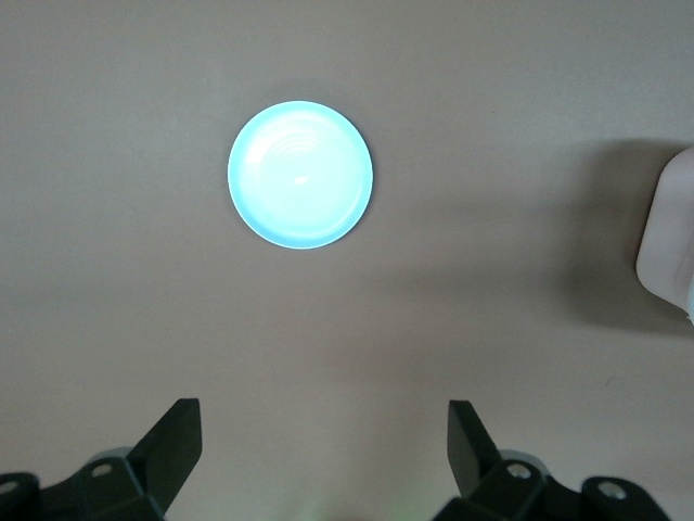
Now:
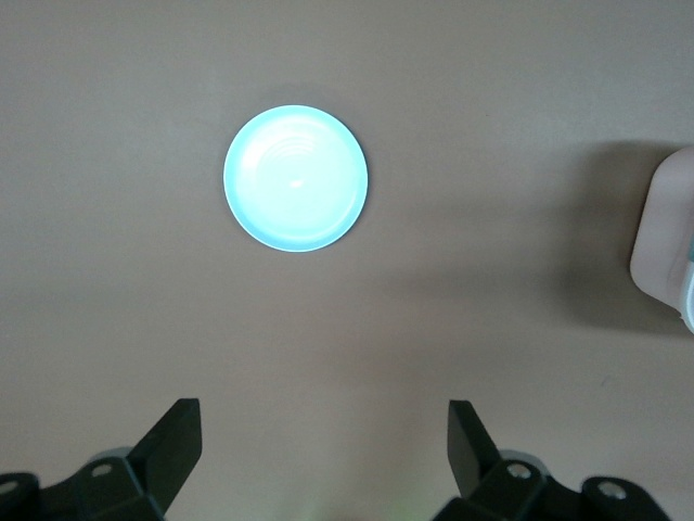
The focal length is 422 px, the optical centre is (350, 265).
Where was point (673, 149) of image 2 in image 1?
[682, 147]
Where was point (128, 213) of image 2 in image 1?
[131, 209]
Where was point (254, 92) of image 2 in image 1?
[259, 88]
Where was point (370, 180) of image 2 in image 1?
[375, 177]
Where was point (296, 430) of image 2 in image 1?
[299, 427]
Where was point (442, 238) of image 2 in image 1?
[447, 236]
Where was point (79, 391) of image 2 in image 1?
[82, 387]
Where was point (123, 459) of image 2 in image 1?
on the gripper
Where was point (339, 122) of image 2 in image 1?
[345, 118]
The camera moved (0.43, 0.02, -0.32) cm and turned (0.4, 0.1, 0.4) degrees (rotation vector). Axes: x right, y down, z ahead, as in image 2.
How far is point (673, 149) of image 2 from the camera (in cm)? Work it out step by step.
In image 1: (682, 147)
Lens distortion: small
With the camera's turn undone = (682, 147) rotated by (-0.4, -0.1, -0.4) degrees = (679, 148)
Parallax in x = 679 - 673 = 6 px, too small to triangulate
Depth ≈ 54.0 cm
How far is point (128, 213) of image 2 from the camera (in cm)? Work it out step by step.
In image 1: (131, 209)
Lens distortion: small
With the camera's turn undone = (131, 209) rotated by (-0.4, -0.1, -0.4) degrees = (130, 213)
Parallax in x = 130 - 128 = 2 px, too small to triangulate
Depth ≈ 57.3 cm
